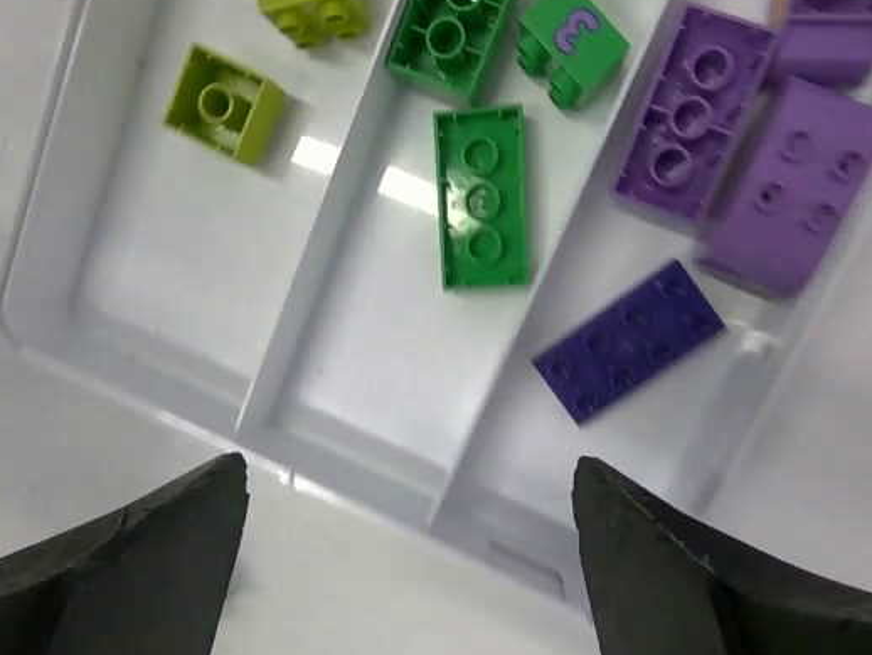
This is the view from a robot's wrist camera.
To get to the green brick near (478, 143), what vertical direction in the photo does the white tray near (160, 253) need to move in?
up
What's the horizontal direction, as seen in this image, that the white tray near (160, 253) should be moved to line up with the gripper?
right
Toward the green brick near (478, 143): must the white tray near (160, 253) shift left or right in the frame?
right
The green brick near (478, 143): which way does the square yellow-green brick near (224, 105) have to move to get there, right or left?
right
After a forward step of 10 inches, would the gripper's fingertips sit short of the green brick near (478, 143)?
no
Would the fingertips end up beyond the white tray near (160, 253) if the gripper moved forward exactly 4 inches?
no
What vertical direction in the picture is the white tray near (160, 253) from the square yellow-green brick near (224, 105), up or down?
down
